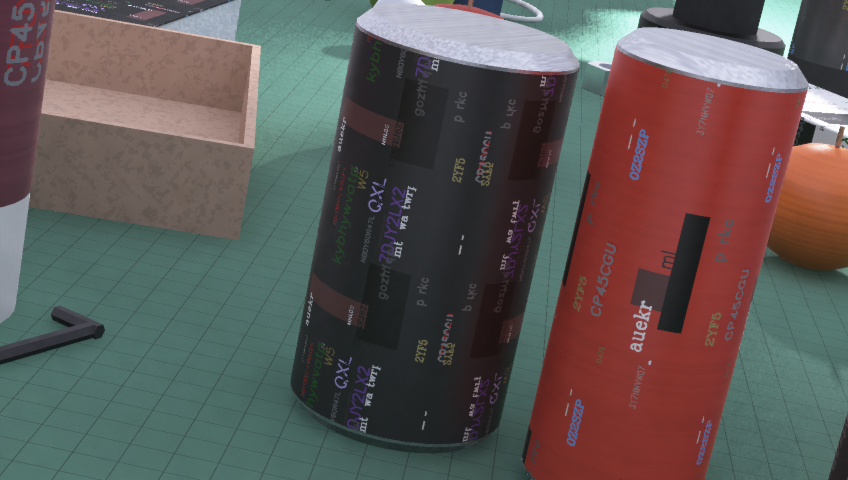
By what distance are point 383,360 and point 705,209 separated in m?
0.103

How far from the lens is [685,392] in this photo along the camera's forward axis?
0.459m

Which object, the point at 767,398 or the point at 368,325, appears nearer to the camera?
the point at 368,325

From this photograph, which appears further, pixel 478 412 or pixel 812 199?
pixel 812 199

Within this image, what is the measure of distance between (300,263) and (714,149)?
240mm

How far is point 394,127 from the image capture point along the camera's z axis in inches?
18.29

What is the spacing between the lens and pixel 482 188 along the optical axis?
1.530 feet

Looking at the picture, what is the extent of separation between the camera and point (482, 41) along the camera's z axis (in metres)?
0.466

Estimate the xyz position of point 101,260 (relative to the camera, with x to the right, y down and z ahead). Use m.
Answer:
(-0.116, 0.007, 0.601)

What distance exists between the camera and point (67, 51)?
82.6 cm

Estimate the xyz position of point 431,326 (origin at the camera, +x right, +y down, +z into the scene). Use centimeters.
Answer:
(0.2, 2.5, 47.7)

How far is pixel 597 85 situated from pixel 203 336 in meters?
0.589

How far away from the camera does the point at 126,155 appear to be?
0.640m

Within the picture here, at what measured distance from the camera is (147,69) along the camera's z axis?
83.2 cm

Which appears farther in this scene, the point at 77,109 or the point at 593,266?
the point at 77,109

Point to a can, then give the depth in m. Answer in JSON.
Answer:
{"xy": [663, 257], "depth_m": 0.446}

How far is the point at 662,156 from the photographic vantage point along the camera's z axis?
44.0 centimetres

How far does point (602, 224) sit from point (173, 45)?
0.423 meters
